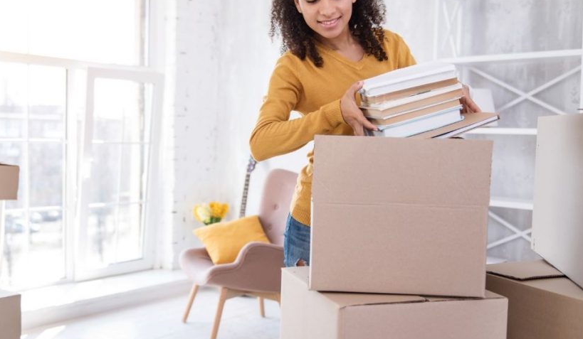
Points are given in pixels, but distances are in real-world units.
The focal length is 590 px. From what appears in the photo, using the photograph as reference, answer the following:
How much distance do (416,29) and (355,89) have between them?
2454 millimetres

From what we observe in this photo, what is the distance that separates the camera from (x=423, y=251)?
1.07 meters

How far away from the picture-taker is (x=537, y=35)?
296 cm

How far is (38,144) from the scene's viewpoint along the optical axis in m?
3.73

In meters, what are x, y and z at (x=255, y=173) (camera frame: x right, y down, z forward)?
(-0.27, 0.03, 4.38)

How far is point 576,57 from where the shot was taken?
279 centimetres

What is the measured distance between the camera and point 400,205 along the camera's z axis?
1.07 metres

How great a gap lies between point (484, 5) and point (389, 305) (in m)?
2.52

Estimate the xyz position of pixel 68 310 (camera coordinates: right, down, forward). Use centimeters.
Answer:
(-134, 85, 352)

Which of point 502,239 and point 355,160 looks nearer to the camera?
point 355,160

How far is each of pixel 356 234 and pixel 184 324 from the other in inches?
106

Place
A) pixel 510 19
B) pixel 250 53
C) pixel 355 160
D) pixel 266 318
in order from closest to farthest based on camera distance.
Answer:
1. pixel 355 160
2. pixel 510 19
3. pixel 266 318
4. pixel 250 53

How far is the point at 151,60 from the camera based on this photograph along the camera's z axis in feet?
14.2

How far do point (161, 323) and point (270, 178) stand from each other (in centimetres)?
110

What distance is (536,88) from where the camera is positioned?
2.97m

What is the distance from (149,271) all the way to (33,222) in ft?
3.11

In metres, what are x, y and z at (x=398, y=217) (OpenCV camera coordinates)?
(0.19, 0.09, 1.07)

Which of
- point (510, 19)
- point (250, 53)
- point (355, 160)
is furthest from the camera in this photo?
point (250, 53)

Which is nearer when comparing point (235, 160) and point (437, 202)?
point (437, 202)

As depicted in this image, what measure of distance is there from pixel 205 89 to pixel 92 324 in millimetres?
1915

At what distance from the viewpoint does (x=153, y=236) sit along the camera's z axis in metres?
4.42

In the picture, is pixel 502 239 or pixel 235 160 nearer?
pixel 502 239

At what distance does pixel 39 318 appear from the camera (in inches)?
133
